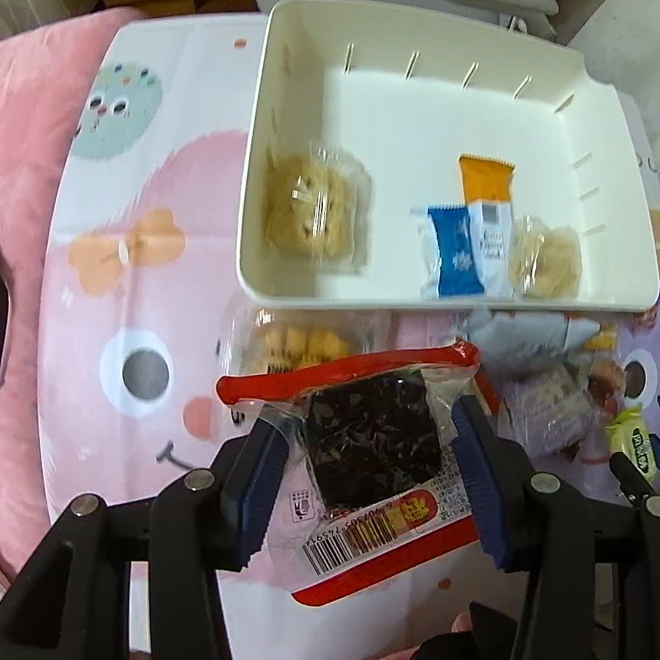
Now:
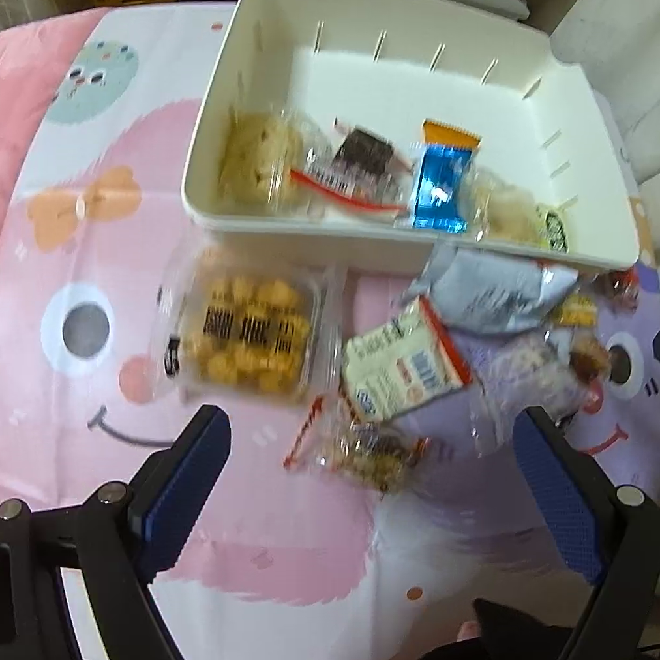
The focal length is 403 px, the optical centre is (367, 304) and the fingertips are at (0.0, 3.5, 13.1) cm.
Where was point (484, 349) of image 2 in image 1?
[513, 383]
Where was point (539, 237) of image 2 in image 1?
[567, 273]
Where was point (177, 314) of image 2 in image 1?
[238, 366]
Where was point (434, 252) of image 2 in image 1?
[473, 314]
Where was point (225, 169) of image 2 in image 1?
[271, 224]
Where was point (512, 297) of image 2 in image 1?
[541, 348]
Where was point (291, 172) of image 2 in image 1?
[338, 224]
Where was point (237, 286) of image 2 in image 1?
[290, 338]
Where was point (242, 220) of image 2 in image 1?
[295, 299]
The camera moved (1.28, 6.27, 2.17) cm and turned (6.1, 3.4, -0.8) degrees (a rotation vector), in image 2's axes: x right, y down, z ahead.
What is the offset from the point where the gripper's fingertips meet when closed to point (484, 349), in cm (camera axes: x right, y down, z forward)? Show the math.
In image 1: (513, 383)
Lens distortion: small
Corrected for the turn = (513, 383) rotated by (-6.1, -3.4, 0.8) degrees = (489, 429)
Shift in y = 429 − 349 = 80 px
Pixels from centre = 429 − 304 = 125 px
Depth = (focal length × move down − pixels from centre × move ahead) ÷ shift = (403 × 6.27 − 125 × 2.17) ÷ 80 = (2526.81 − 271.25) ÷ 80 = 2255.56 ÷ 80 = 28.2 cm
Right of the camera ≈ 8.5 cm
Down from the camera ≈ 3.3 cm
From the fingertips = (right, down, depth) − fingertips = (8.5, 3.3, 28.2) − (0.0, 3.5, 13.1) = (8.5, -0.2, 15.1) cm
Between the fingers? no
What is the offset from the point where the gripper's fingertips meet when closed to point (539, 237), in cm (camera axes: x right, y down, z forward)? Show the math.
In image 1: (567, 273)
Lens distortion: noticeable, but triangulation still works here
Corrected for the turn = (567, 273) rotated by (-6.1, -3.4, 0.8) degrees = (538, 319)
Shift in y = 319 − 237 = 82 px
Pixels from centre = 319 − 304 = 15 px
Depth = (focal length × move down − pixels from centre × move ahead) ÷ shift = (403 × 6.27 − 15 × 2.17) ÷ 82 = (2526.81 − 32.55) ÷ 82 = 2494.26 ÷ 82 = 30.4 cm
Right of the camera ≈ 14.0 cm
Down from the camera ≈ -5.5 cm
From the fingertips = (right, down, depth) − fingertips = (14.0, -5.5, 30.4) − (0.0, 3.5, 13.1) = (14.0, -9.0, 17.3) cm
Between the fingers? no
